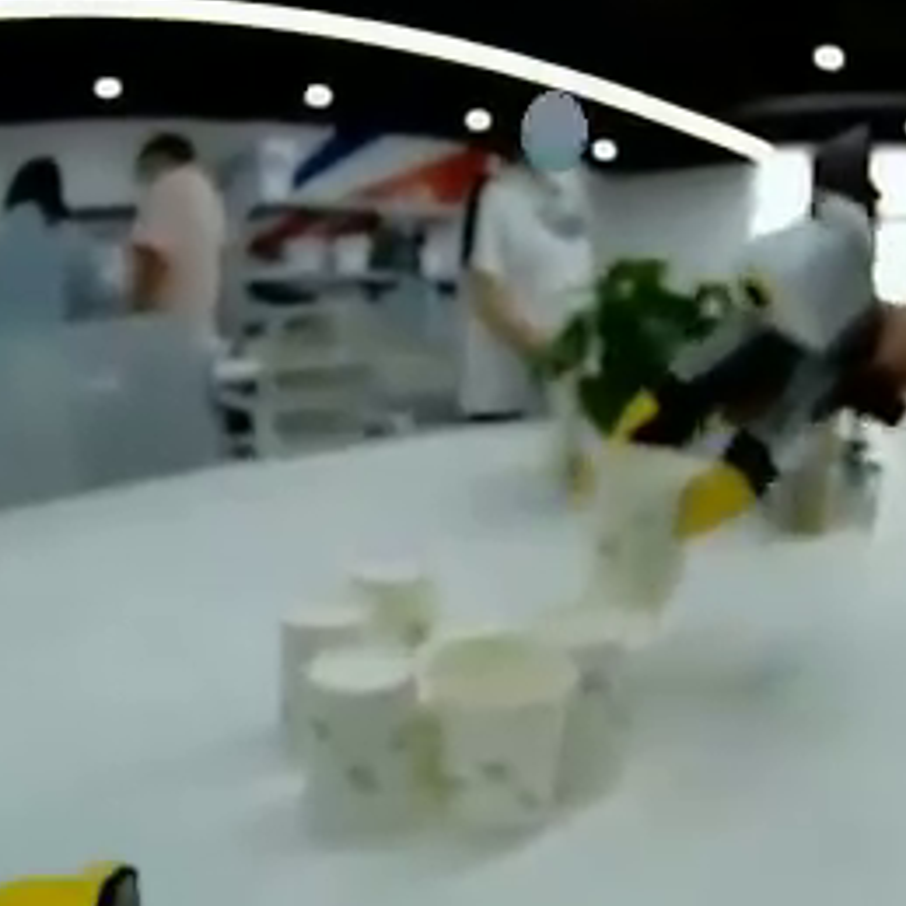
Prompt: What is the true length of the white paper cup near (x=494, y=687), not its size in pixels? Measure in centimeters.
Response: 9.8 cm.

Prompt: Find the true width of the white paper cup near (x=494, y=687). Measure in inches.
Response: 2.4 in.

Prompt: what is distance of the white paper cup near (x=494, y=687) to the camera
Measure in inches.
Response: 13.6 in.

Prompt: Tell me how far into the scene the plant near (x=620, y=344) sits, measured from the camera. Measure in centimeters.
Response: 82.8 cm.

